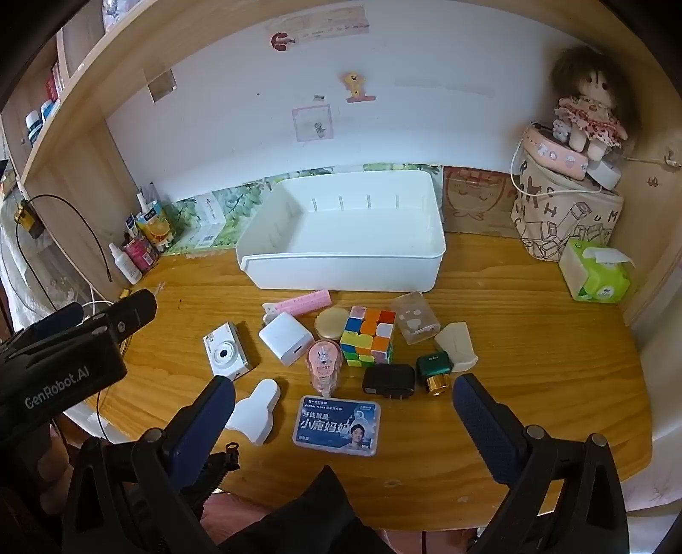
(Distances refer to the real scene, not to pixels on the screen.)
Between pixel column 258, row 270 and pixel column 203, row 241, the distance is 31.1 cm.
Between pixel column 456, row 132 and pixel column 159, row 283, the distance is 71.0 cm.
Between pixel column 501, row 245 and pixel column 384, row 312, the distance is 29.2 cm.
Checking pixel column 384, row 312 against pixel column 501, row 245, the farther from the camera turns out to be pixel column 501, row 245.
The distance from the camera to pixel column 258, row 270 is 38.4 cm.
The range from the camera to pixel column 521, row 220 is 41.4 cm.
